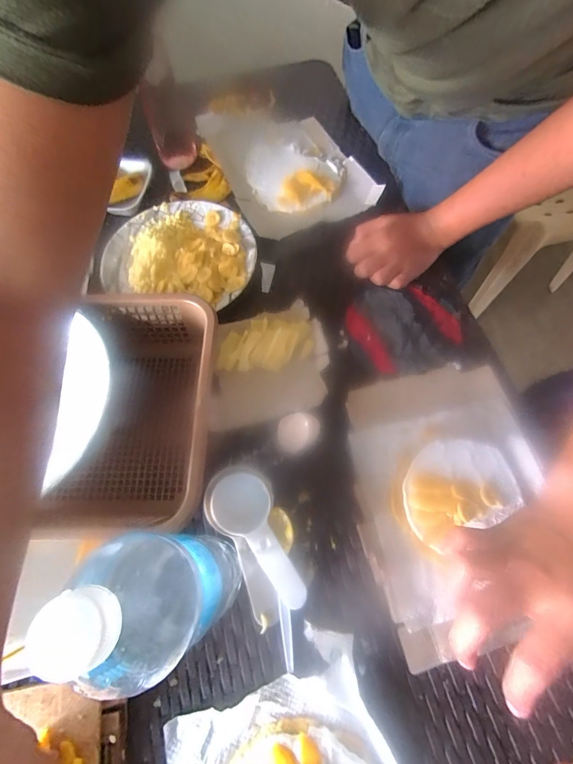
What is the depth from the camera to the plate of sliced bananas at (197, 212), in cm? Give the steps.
Edges: (100, 256), (257, 256)
Physical size across the line of sight ~ 24.3 cm
Size in pixels = 257 - 100 = 157 px
Focal length ~ 360 px
Depth = focal length * physical size / size in pixels = 360 * 24.3 / 157 = 55.7 cm
